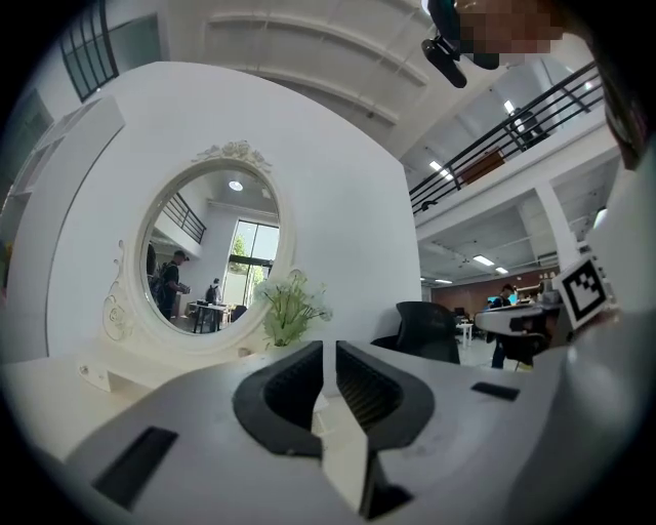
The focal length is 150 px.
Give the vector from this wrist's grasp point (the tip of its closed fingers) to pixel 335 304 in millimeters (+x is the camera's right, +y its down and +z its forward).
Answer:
(14, 90, 410)

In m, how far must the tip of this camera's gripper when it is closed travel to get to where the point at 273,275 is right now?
0.339

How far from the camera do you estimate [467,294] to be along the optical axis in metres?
4.655

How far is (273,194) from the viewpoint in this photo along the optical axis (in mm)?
480

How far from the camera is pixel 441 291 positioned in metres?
5.539

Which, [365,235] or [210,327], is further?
[365,235]

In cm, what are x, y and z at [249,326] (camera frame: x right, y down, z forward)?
(-20.6, 16.6, 35.5)

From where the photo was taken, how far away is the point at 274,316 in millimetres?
305

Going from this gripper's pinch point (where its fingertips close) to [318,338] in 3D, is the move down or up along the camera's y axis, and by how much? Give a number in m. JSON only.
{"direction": "down", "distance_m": 0.196}

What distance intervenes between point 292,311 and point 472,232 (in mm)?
3780

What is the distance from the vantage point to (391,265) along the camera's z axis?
653 millimetres

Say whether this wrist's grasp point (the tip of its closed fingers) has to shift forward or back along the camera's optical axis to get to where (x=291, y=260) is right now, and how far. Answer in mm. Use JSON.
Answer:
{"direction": "forward", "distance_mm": 329}

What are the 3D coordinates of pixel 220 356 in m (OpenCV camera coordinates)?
(-0.283, 0.246, 0.317)

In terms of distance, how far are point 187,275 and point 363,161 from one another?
0.946 m

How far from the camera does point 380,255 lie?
0.641 m

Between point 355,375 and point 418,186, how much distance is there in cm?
398.8

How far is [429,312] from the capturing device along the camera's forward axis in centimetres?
53.8

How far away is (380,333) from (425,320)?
0.180 meters

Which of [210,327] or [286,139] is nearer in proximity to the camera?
[210,327]

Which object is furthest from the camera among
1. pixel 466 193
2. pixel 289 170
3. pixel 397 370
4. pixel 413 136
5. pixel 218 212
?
pixel 413 136

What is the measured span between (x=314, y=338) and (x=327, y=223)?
1.360 ft

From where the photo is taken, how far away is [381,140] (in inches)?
158.97

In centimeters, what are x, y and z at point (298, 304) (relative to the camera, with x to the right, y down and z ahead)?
(-6.5, 8.9, 31.9)

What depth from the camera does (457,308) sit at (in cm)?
496.2

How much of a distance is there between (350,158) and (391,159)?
1.248 ft

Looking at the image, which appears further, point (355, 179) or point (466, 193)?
point (466, 193)

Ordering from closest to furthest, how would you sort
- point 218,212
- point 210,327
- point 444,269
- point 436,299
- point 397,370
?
point 397,370, point 210,327, point 218,212, point 444,269, point 436,299
